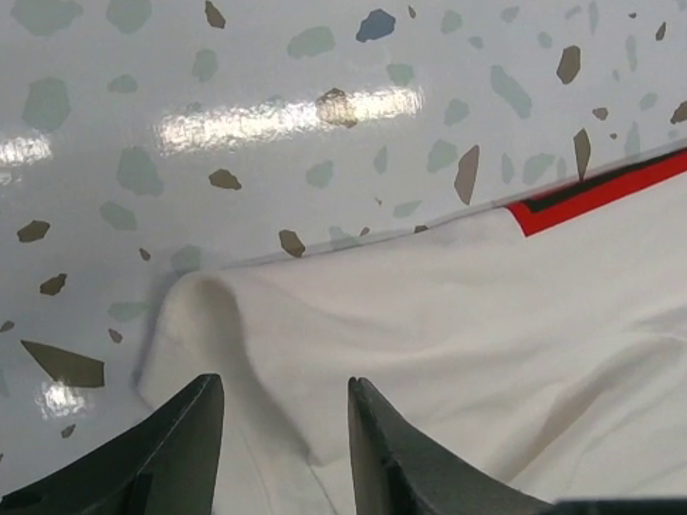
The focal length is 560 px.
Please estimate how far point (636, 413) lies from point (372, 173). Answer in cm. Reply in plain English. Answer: The segment joining point (636, 413) and point (372, 173) has a length of 24 cm.
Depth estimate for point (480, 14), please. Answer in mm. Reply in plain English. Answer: From the lens, point (480, 14) is about 260 mm away.
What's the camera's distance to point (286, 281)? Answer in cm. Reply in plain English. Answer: Looking through the camera, point (286, 281) is about 23 cm away.
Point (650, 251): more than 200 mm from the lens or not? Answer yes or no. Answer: Yes
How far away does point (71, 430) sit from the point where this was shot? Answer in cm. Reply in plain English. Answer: Seen from the camera, point (71, 430) lies at a depth of 20 cm.
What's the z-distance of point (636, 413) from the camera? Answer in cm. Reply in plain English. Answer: The camera is separated from point (636, 413) by 35 cm.
